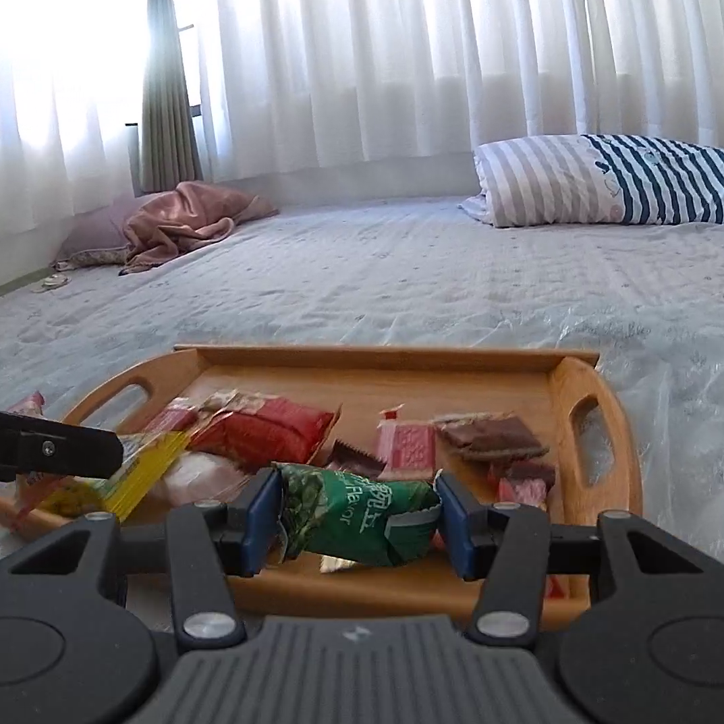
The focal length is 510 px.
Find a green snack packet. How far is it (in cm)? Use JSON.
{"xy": [347, 515], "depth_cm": 12.1}
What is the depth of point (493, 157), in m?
1.14
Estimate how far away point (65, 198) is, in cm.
121.4
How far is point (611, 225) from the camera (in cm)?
100.8
